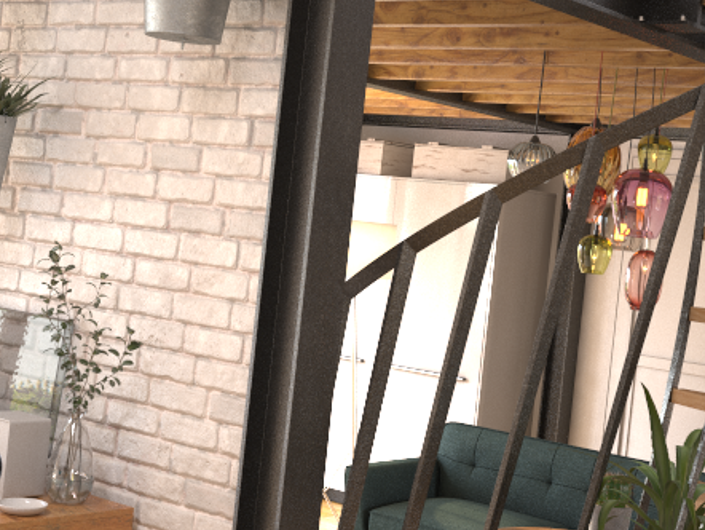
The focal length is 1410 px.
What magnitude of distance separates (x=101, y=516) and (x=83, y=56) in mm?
1179

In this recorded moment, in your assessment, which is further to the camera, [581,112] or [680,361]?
[581,112]

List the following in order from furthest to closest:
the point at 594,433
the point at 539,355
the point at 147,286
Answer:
the point at 594,433 > the point at 147,286 > the point at 539,355

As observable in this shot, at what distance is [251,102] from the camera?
330 cm

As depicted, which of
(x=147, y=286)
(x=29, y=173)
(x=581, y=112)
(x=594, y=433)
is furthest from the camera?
(x=594, y=433)

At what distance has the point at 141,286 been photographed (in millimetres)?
3521

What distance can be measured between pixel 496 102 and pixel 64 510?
419cm

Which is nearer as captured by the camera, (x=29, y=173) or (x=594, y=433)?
(x=29, y=173)

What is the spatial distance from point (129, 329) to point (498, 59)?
8.51ft

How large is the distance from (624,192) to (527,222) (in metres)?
3.04

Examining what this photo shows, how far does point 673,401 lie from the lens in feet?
12.7

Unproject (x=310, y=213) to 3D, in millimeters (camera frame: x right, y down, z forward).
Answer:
(-89, -111, 3038)

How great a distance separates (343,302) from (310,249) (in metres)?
0.37

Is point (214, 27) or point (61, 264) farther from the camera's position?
point (61, 264)

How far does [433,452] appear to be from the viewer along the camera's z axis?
314 centimetres

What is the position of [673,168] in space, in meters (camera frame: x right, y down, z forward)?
(1.79, -0.54, 7.78)

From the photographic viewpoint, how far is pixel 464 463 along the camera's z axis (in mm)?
6852

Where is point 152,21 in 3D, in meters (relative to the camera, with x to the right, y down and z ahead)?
(-0.44, -0.54, 3.15)

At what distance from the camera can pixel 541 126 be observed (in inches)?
309

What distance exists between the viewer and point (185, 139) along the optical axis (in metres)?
3.44

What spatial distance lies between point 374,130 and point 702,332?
270 cm

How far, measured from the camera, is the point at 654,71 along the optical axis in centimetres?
513

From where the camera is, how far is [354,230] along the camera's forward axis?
6959 mm
